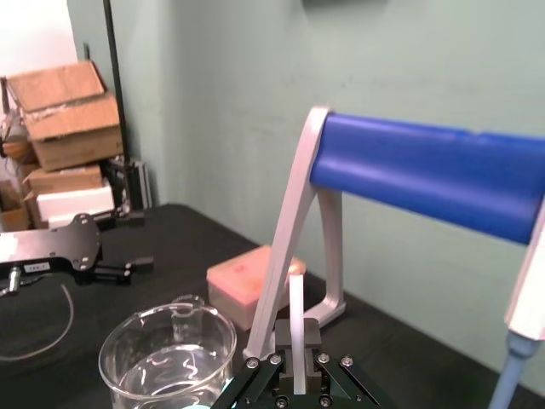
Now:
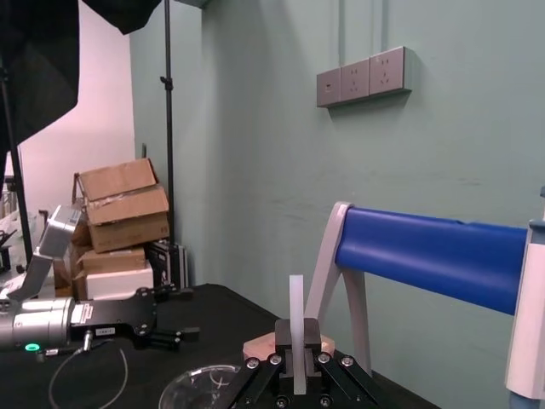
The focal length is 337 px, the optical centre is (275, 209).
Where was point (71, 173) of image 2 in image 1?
[0, 78]
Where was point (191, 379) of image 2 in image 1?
[140, 321]
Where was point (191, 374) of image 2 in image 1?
[140, 315]
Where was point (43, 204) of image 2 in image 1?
out of view
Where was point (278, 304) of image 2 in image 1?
[247, 224]
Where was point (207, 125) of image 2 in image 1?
[158, 19]
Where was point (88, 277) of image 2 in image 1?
[39, 198]
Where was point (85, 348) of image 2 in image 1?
[11, 289]
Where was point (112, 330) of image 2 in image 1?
[46, 265]
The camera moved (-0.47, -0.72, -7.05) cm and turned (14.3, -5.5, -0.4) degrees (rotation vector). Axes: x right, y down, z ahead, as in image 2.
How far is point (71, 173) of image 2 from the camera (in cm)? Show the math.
In image 1: (0, 78)
Lens distortion: small
Without the rotation = (0, 78) rotated by (-14.3, 5.5, 0.4) degrees = (65, 172)
Shift in x = 65 - 71 = -6 px, too small to triangulate
Estimated depth ~ 230.9 cm
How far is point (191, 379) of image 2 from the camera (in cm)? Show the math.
In image 1: (140, 321)
Lens distortion: small
Without the rotation = (140, 321) rotated by (-14.3, 5.5, 0.4) degrees = (161, 418)
Shift in y = 418 - 379 = 39 px
Pixels from centre = 418 - 209 = 209 px
Depth = (focal length * move down - pixels from centre * move ahead) / shift = (337 * (-0.72) - 209 * (-7.05)) / 39 = (-242.64 - (-1473.45)) / 39 = 1230.81 / 39 = 31.6 cm
